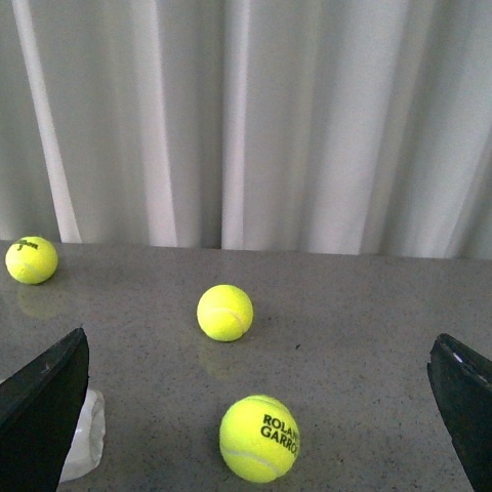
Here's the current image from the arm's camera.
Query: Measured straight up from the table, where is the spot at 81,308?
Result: 0.0 inches
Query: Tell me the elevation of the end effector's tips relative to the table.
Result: 10.8 inches
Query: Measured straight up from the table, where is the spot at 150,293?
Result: 0.0 inches
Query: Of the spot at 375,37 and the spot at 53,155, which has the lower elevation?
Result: the spot at 53,155
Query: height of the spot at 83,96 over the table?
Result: 9.8 inches
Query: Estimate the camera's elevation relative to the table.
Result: 13.5 inches
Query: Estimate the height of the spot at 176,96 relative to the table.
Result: 9.9 inches
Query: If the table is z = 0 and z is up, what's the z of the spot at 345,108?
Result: 9.4 inches
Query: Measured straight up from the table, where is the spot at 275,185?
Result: 4.6 inches
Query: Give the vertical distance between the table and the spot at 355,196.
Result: 4.2 inches
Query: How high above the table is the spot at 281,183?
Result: 4.7 inches
